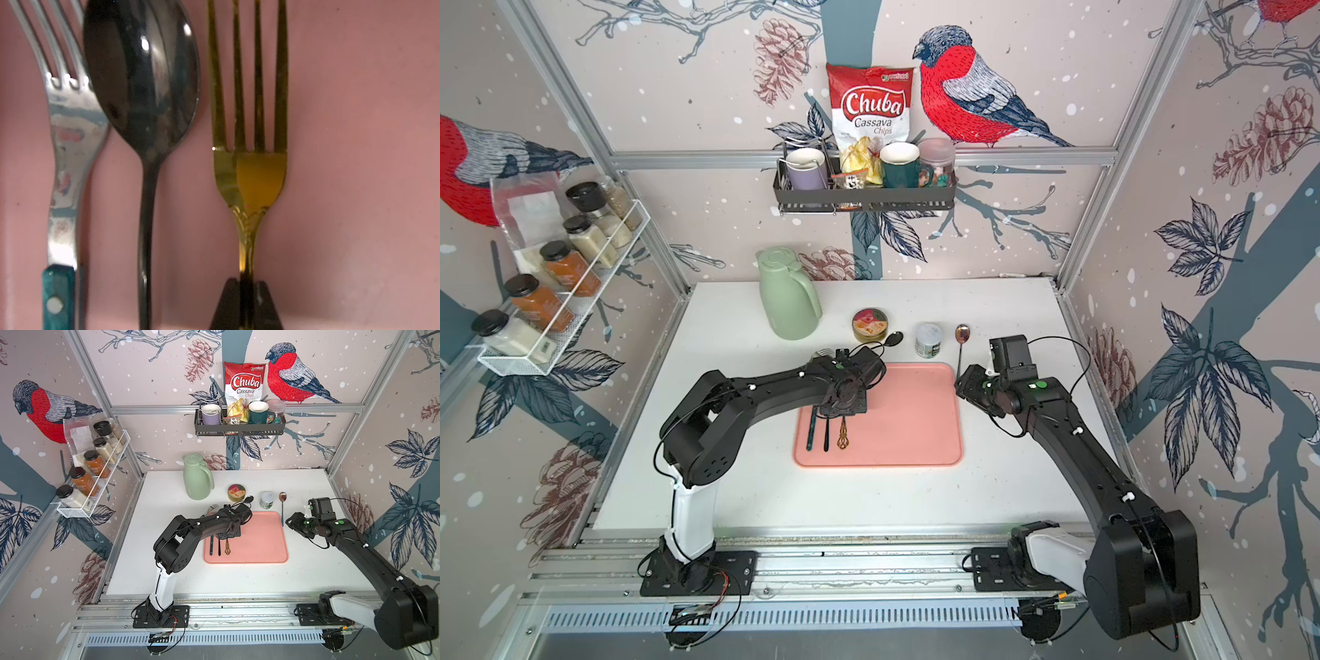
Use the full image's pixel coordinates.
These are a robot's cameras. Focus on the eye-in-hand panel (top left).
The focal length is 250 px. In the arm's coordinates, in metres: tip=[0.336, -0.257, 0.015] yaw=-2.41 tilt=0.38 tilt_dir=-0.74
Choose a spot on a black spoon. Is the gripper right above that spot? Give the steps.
Black spoon: pixel (142, 55)
Going straight down, the gripper lands at: (248, 286)
Offset right in the image ≈ -0.033 m
Offset up in the image ≈ 0.079 m
Image right, in the arm's axes = (cos(yaw), sin(yaw)) = (cos(-2.41), sin(-2.41)) = (-0.744, -0.668)
Image up, in the arm's axes = (-sin(yaw), cos(yaw)) = (0.668, -0.744)
Move = offset right × image right + offset up × image up = -0.033 × (-0.744, -0.668) + 0.079 × (0.668, -0.744) = (0.077, -0.037) m
New position = tip + move = (0.336, -0.257) + (0.077, -0.037) = (0.413, -0.294) m
Length of the move = √(0.077² + (-0.037)²) = 0.085 m
Lined up (within 0.02 m)? 0.085 ≥ 0.02, so no
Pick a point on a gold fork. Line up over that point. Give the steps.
Gold fork: pixel (260, 178)
Going straight down, the gripper lands at: (248, 286)
Offset right in the image ≈ 0.005 m
Offset up in the image ≈ 0.041 m
Image right, in the arm's axes = (cos(yaw), sin(yaw)) = (cos(-2.41), sin(-2.41)) = (-0.744, -0.668)
Image up, in the arm's axes = (-sin(yaw), cos(yaw)) = (0.668, -0.744)
Move = offset right × image right + offset up × image up = 0.005 × (-0.744, -0.668) + 0.041 × (0.668, -0.744) = (0.024, -0.034) m
New position = tip + move = (0.336, -0.257) + (0.024, -0.034) = (0.360, -0.291) m
Length of the move = √(0.024² + (-0.034)²) = 0.042 m
Already lined up (within 0.02 m)? 0.042 ≥ 0.02, so no
